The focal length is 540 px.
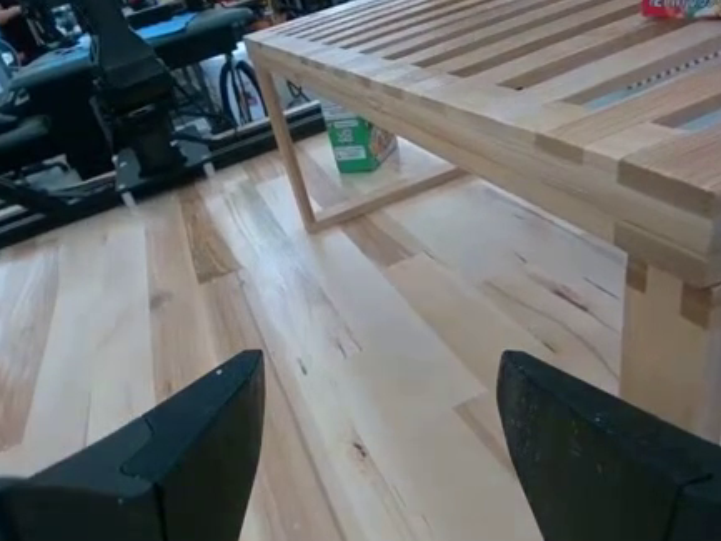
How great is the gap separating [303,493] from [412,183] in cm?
32.8

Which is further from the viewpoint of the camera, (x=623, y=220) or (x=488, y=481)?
(x=488, y=481)

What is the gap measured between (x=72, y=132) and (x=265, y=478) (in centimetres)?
99.4

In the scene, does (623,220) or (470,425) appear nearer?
(623,220)

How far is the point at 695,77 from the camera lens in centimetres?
12.9

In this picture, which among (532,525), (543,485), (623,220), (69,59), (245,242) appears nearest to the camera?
(543,485)

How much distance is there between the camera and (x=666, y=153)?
101mm

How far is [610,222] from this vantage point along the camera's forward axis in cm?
11.1

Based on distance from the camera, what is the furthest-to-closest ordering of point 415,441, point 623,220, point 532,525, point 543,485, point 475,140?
point 415,441
point 532,525
point 475,140
point 623,220
point 543,485

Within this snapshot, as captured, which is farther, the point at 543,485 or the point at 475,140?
the point at 475,140

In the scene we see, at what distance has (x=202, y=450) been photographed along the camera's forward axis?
69mm

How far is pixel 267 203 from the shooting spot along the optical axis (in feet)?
1.87

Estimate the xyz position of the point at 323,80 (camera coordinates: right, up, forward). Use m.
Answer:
(-0.017, 0.086, 0.245)

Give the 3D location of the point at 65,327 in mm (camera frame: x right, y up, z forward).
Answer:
(-256, -49, 451)

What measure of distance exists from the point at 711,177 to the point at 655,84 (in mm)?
59

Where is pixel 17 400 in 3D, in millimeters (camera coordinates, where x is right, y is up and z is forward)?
(-252, -95, 377)

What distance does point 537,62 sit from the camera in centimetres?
16.1

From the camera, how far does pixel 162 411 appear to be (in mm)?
75

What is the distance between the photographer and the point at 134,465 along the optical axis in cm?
6.0

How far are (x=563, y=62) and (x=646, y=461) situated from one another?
0.412 ft

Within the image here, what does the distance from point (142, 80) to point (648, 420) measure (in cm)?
69.0

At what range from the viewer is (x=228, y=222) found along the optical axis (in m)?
0.55

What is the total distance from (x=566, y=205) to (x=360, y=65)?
119 mm
